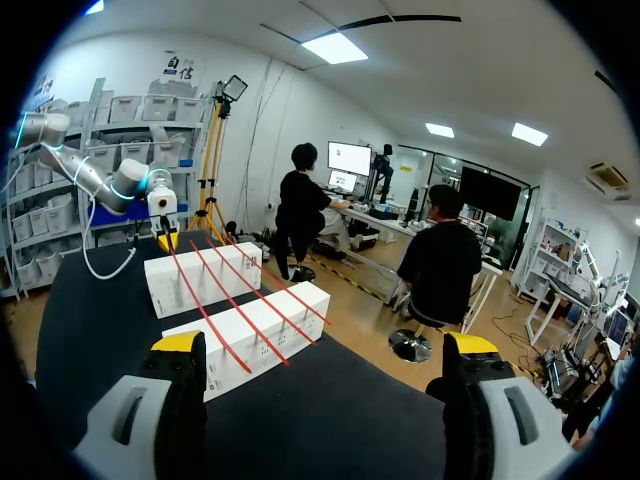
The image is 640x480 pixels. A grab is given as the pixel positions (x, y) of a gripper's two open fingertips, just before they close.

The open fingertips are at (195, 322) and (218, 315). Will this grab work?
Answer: Yes

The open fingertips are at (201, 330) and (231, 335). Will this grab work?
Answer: No

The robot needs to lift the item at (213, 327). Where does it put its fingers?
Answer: [[201, 337], [230, 328]]

